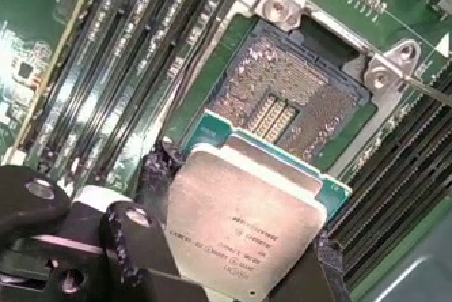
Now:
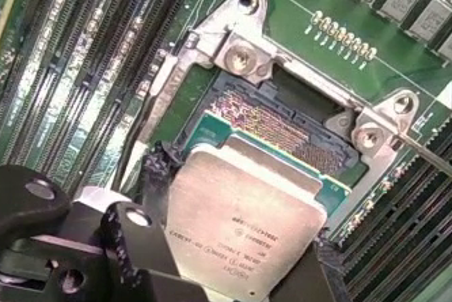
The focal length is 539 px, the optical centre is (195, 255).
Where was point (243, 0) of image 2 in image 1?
out of view
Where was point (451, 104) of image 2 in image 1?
[447, 53]
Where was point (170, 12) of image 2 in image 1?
out of view
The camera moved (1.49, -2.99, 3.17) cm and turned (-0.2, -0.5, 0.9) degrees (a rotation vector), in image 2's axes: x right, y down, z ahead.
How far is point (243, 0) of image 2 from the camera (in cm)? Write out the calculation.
Same point in image 1: out of view, so can't triangulate
Depth ≈ 14.5 cm
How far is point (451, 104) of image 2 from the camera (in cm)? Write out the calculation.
Same point in image 1: (447, 53)
Lens distortion: small
Corrected for the turn = (447, 53) rotated by (0.2, 0.5, -0.9) degrees = (450, 46)
Parallax in y = 46 − 104 = -58 px
Pixels from centre = 46 − 255 = -209 px
Depth = (focal length × move down − pixels from centre × move ahead) ÷ parallax = (539 × (-2.99) − (-209) × 3.17) ÷ (-58) = (-1611.61 − (-662.53)) ÷ (-58) = -949.08 ÷ (-58) = 16.4 cm
